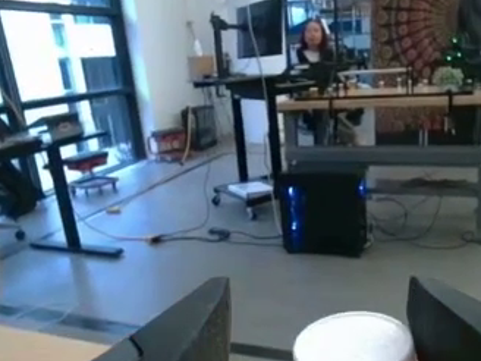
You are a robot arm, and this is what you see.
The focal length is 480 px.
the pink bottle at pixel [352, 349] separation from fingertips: 0.5in
